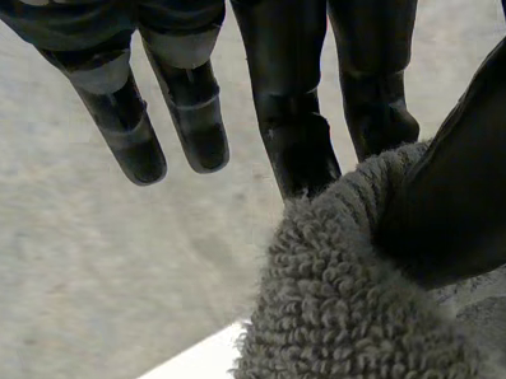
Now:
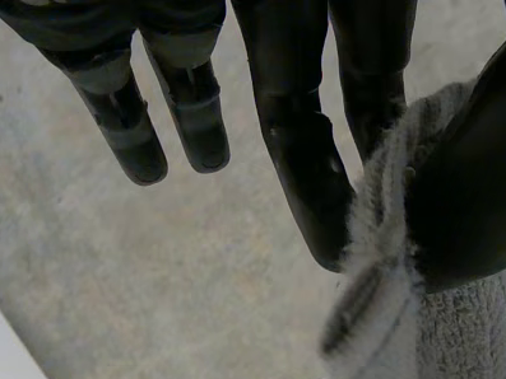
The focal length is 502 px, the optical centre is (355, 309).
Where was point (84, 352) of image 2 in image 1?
out of view
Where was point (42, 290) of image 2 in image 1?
out of view
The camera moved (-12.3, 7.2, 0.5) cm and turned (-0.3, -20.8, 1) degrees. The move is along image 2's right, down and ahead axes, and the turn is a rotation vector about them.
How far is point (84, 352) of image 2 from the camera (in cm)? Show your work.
Match in image 1: out of view, so can't triangulate
Depth ≈ 59.9 cm
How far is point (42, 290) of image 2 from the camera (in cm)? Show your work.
Match in image 1: out of view, so can't triangulate
Depth ≈ 58.0 cm
